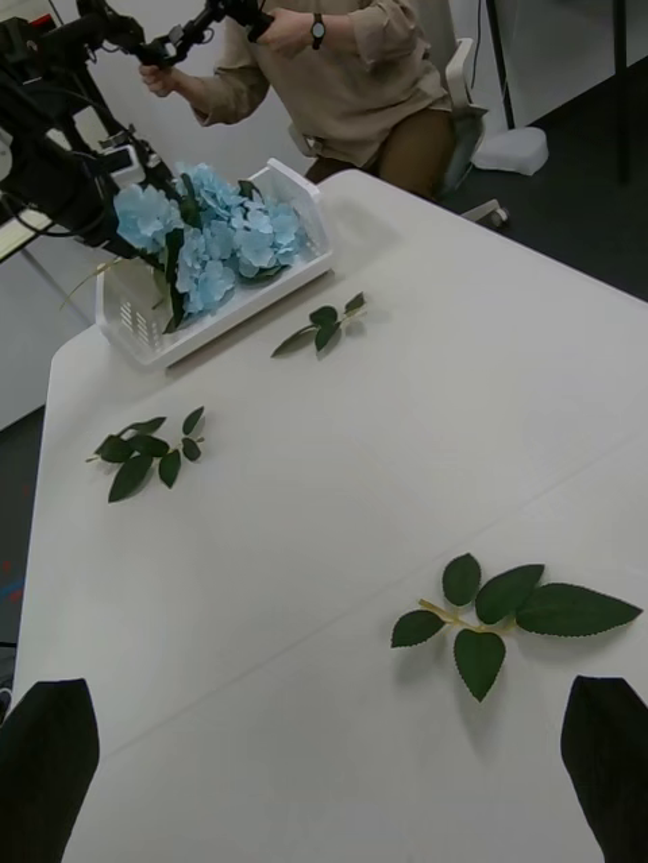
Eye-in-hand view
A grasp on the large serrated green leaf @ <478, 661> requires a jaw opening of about 2.6 centimeters.
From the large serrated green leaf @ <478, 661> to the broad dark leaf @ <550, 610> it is 6.1 centimeters.
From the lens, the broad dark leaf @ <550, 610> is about 34.8 centimeters away.
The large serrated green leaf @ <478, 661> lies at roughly 33.1 centimeters from the camera.
